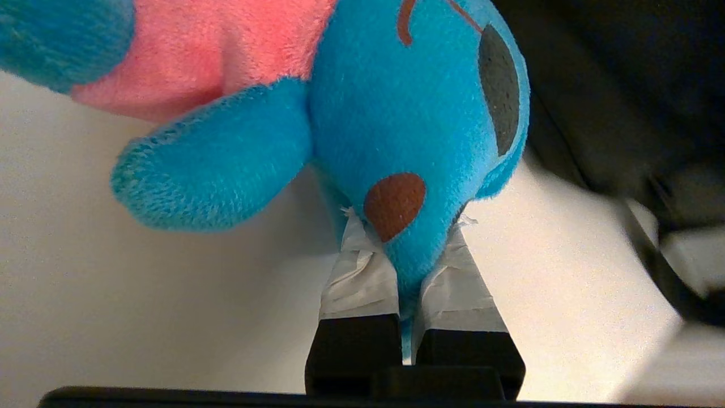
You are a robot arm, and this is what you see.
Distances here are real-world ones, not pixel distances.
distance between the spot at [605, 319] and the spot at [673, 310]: 3.5 in
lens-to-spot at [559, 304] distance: 9.5 in
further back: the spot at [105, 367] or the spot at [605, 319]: the spot at [605, 319]
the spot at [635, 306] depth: 10.8 in
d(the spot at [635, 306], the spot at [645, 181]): 3.7 in
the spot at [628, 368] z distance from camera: 9.5 in
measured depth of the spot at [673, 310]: 11.5 in
